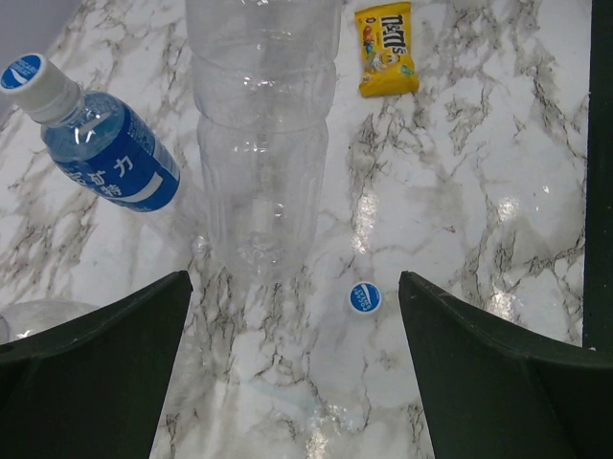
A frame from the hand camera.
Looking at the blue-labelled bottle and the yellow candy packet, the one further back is the yellow candy packet.
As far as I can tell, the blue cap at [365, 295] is 31.5cm from the camera.
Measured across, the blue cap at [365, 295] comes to 2.7cm.
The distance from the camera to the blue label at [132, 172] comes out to 24.9cm.
